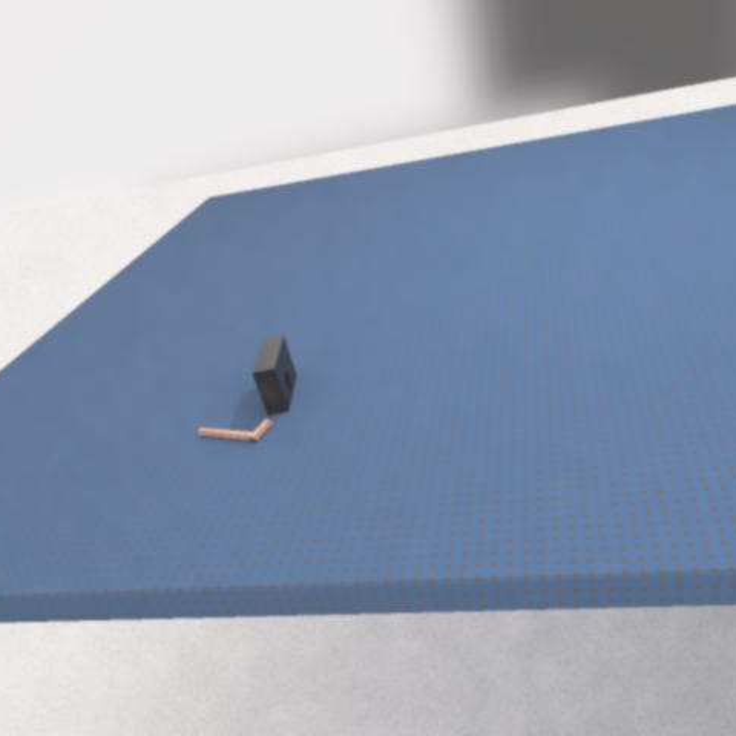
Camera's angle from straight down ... 62°
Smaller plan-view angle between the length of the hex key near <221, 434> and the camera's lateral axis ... 26°
